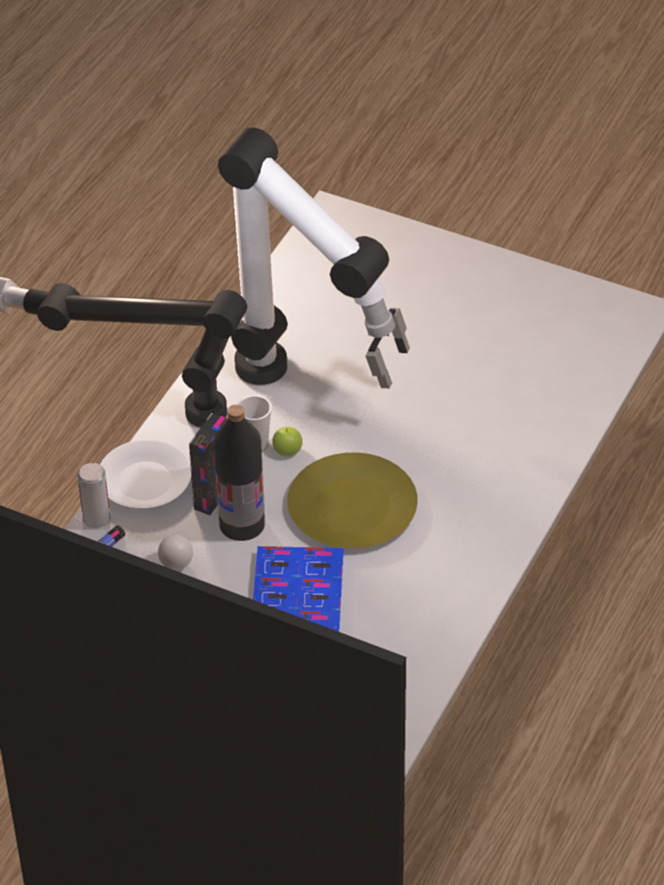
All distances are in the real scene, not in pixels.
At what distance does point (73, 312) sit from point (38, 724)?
0.795 metres

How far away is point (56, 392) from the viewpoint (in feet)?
21.092

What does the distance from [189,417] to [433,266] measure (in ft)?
2.215

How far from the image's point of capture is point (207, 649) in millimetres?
4431

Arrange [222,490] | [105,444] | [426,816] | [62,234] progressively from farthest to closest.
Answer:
[62,234] → [105,444] → [426,816] → [222,490]

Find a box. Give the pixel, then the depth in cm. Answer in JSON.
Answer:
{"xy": [205, 465], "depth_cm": 482.6}

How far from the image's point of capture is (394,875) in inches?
182.94

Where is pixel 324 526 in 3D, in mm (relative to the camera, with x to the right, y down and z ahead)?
(-14, 161, 4895)

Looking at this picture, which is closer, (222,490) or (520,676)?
(222,490)

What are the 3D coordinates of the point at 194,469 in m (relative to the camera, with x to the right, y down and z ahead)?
(-0.259, 0.051, 4.850)

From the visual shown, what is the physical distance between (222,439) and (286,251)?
840mm

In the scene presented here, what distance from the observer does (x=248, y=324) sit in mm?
5084

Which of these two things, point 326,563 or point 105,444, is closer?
point 326,563

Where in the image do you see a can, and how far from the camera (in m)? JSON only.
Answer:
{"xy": [93, 495], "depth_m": 4.836}

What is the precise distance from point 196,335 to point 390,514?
1.761 m

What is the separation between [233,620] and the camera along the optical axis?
433.7 cm

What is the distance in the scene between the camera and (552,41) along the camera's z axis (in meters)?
7.392

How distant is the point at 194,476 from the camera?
4866 millimetres

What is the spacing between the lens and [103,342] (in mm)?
6552
